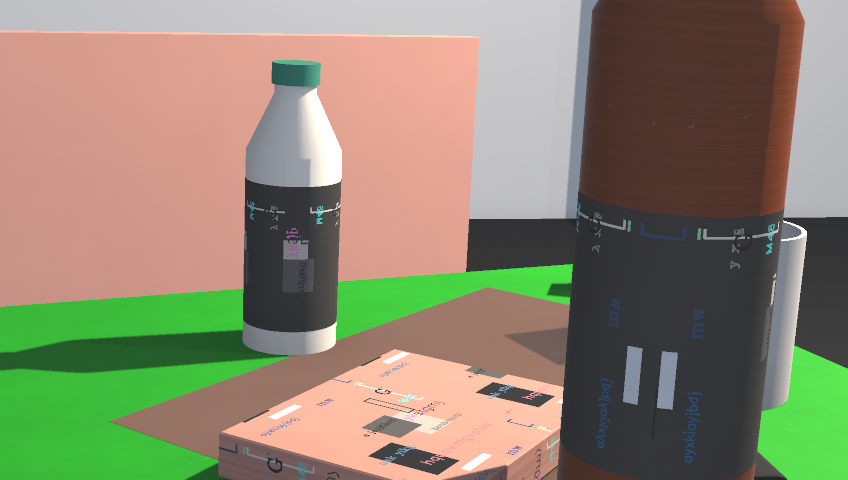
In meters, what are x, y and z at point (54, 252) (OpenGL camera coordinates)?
(-0.328, -0.011, -1.170)

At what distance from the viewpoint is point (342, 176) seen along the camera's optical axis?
1.273m

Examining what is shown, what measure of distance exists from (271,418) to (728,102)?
10.85 inches

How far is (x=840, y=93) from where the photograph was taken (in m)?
4.767

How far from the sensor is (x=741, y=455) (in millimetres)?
565

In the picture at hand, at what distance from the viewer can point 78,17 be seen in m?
4.079

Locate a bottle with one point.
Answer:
(292, 219)

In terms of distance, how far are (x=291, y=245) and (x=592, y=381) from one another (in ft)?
0.958

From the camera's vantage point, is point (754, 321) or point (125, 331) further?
point (125, 331)

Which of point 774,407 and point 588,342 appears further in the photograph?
point 774,407

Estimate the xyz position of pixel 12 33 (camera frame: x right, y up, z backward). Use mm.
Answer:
(-348, 175, -1112)

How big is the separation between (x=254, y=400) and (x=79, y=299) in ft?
1.636

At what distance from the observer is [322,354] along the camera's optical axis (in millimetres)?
827

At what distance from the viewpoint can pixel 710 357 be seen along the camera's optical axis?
1.784 feet

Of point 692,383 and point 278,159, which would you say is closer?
point 692,383

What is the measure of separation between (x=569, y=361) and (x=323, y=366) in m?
0.256

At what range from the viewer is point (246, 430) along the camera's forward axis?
634 millimetres

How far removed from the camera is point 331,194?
0.813m
